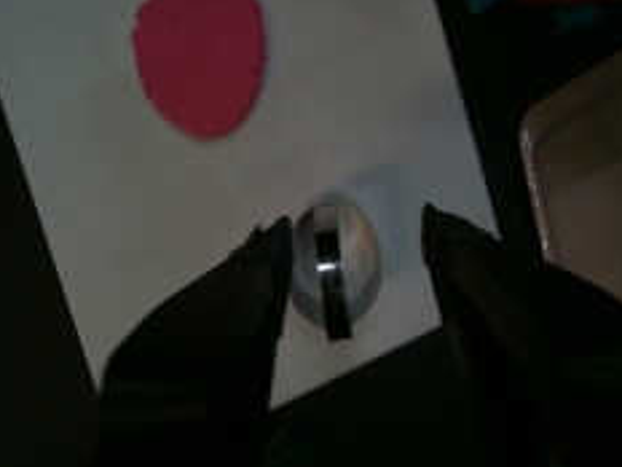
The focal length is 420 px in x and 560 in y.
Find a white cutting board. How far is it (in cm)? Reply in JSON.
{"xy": [360, 100], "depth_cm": 27.5}
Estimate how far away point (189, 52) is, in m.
0.270
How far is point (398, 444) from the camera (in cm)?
27.8
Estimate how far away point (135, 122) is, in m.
0.276
